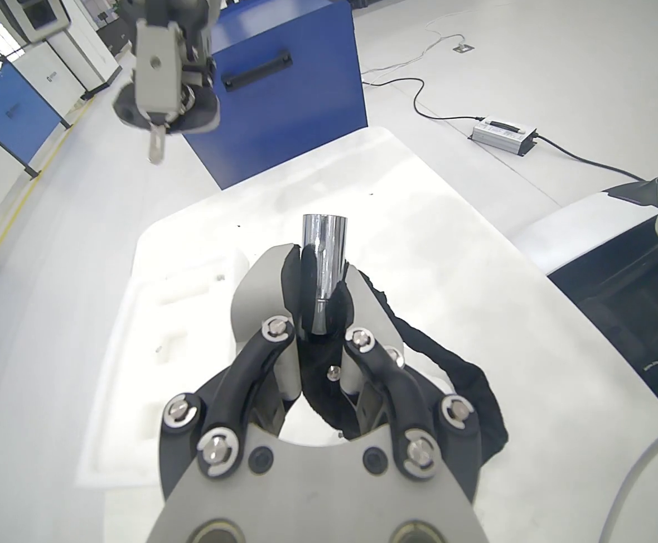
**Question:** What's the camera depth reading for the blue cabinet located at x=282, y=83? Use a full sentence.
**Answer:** Measured from the camera, the blue cabinet located at x=282, y=83 is 53.3 centimetres away.

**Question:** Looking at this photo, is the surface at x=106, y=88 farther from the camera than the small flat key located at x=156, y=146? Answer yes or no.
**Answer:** Yes.

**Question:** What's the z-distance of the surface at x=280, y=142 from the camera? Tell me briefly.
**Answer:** The depth at the surface at x=280, y=142 is 62.3 centimetres.

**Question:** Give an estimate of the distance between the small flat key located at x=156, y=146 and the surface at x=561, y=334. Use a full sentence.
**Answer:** Measured point to point, the small flat key located at x=156, y=146 and the surface at x=561, y=334 are 39.1 centimetres apart.

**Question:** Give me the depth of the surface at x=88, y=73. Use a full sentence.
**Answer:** From the lens, the surface at x=88, y=73 is about 415.7 centimetres away.

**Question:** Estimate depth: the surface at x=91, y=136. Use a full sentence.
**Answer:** The surface at x=91, y=136 appears at a camera distance of 319.4 centimetres.

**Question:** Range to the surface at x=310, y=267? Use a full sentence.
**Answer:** In camera coordinates, the surface at x=310, y=267 has a depth of 10.9 centimetres.

